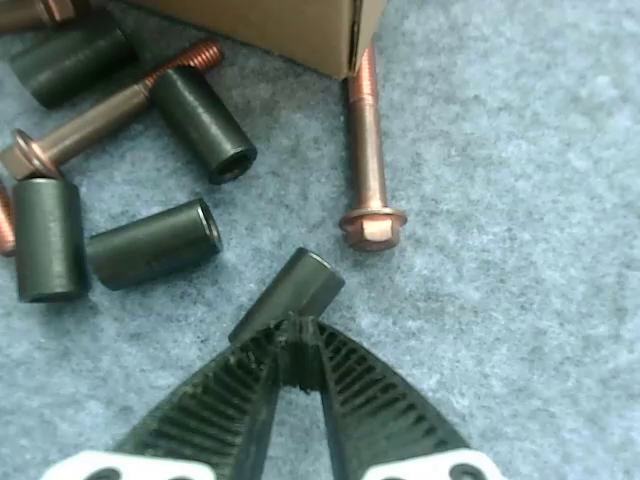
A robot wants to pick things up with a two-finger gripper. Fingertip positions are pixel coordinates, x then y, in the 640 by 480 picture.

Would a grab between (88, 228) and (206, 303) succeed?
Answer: No

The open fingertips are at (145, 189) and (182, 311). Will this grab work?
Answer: Yes

